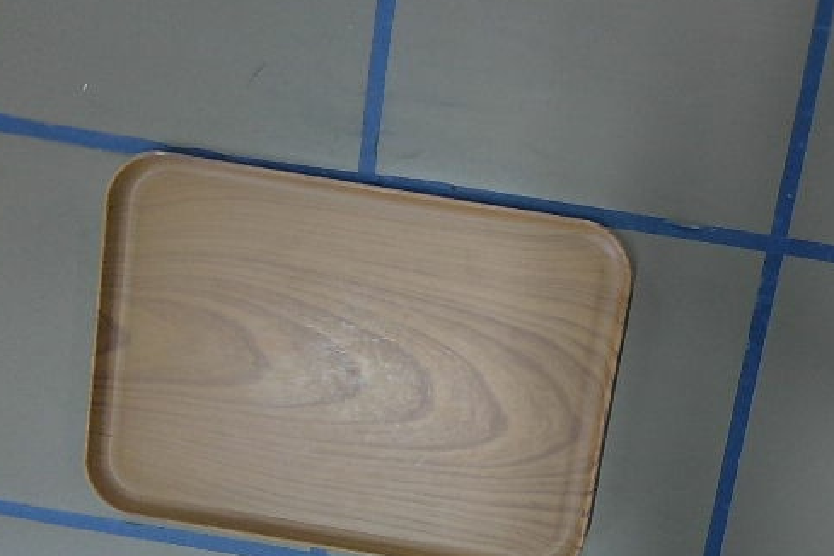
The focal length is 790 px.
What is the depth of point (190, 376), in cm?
48.2
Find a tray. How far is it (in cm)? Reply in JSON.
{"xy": [338, 365], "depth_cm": 47.8}
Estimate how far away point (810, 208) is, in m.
0.457
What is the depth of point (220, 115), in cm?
45.9
